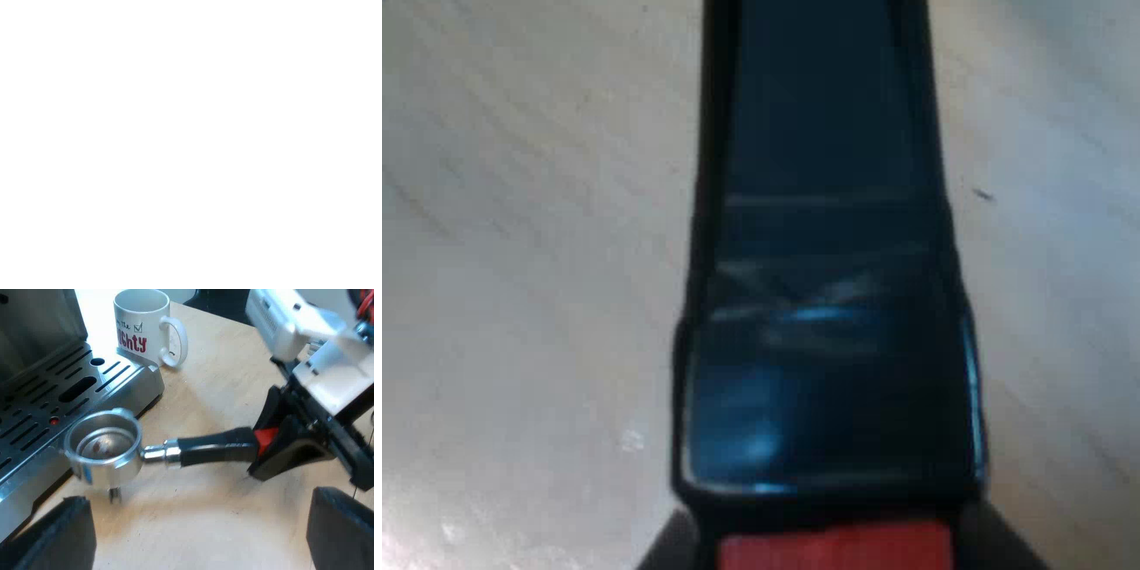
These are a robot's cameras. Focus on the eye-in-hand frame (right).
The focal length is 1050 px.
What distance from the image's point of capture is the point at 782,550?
3.50 inches

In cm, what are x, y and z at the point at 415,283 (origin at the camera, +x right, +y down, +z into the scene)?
(-6.6, 0.0, 20.7)

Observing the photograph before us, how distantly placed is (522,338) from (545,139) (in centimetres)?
4.1

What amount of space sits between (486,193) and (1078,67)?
0.390 ft

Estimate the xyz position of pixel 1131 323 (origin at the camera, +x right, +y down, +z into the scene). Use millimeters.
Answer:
(68, 7, 192)

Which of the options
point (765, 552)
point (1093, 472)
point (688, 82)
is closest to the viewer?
point (765, 552)

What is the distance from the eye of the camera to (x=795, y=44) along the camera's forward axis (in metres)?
0.10

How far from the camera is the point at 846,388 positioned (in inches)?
3.58

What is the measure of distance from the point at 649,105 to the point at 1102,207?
3.57 inches

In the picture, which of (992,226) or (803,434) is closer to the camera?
(803,434)

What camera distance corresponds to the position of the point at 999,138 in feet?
0.67

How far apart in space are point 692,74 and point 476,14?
1.85 inches

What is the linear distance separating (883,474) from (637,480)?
0.360 feet

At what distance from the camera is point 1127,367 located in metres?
0.19

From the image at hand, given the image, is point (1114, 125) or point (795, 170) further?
point (1114, 125)

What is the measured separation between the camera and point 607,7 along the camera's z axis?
0.22m

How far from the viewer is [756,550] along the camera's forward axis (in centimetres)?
8.9

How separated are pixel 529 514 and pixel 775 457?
0.376 ft

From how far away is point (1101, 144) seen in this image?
20.3 centimetres

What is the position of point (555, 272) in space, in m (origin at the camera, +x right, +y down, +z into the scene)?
(-0.039, -0.002, 0.205)

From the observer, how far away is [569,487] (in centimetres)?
19.3

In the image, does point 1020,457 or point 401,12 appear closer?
point 1020,457

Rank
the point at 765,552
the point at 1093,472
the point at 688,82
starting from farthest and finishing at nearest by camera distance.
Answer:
1. the point at 688,82
2. the point at 1093,472
3. the point at 765,552
